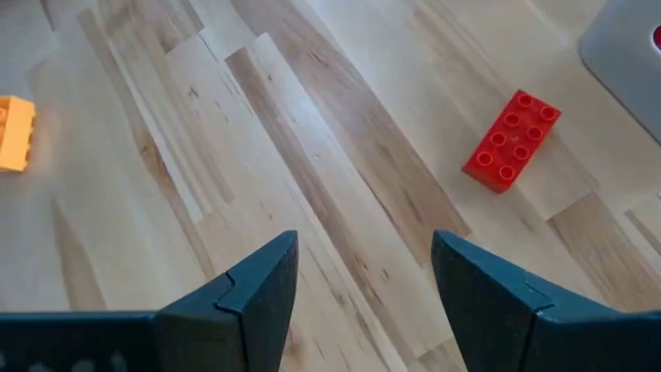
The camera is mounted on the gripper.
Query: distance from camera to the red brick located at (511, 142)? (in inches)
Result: Around 8.7 in.
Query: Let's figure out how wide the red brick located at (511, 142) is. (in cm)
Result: It's about 3.2 cm across.
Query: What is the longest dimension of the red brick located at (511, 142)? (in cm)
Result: I'd guess 6.8 cm.
